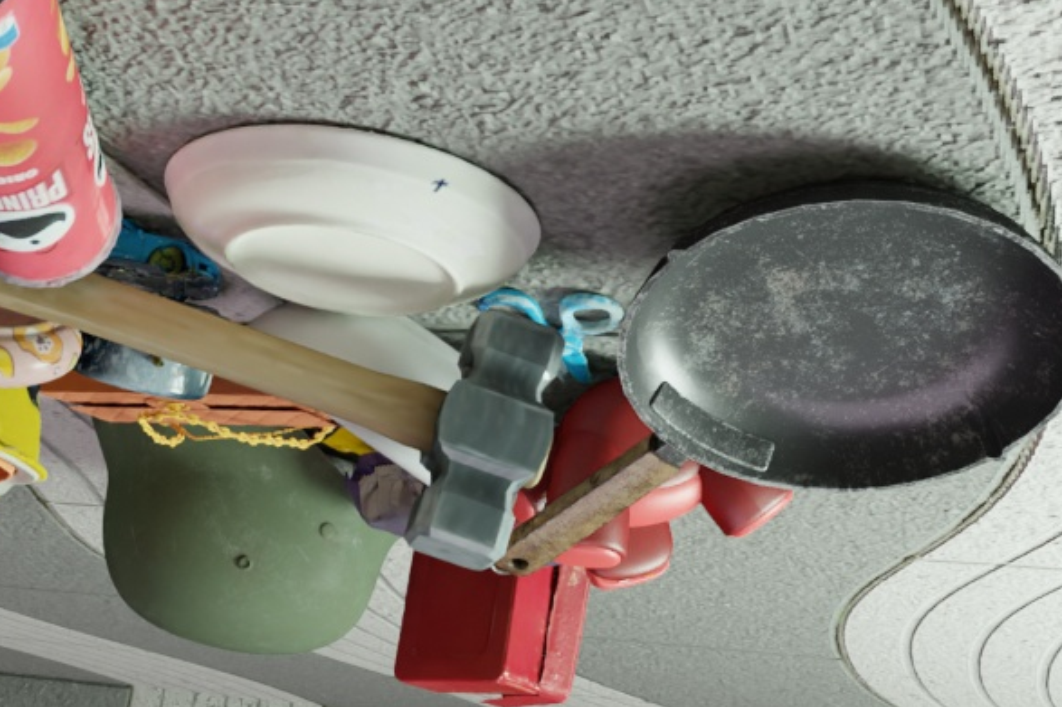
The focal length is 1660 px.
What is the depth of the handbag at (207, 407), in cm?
105.2
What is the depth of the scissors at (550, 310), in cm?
92.6
